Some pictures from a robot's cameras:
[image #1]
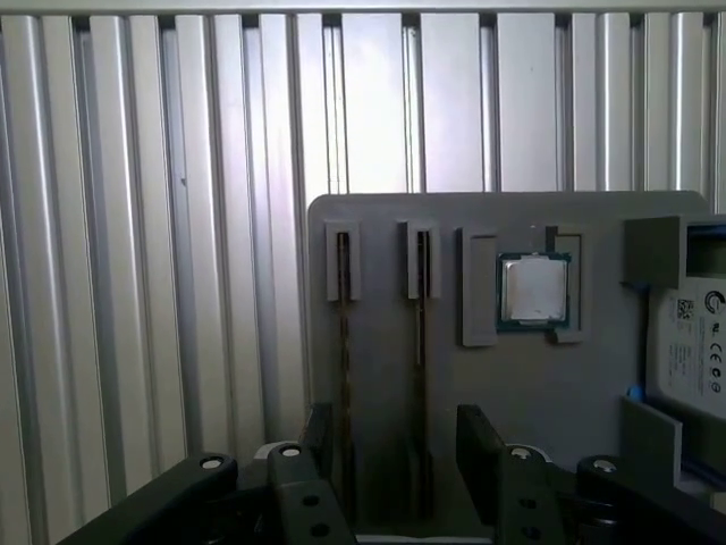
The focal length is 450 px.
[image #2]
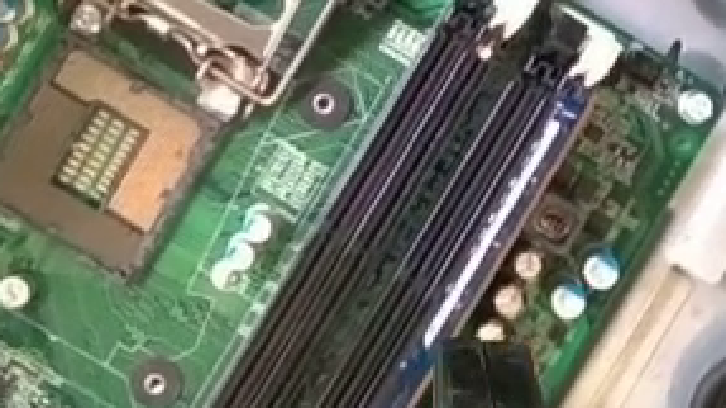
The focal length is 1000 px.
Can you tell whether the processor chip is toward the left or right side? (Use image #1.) right
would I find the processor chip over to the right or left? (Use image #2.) left
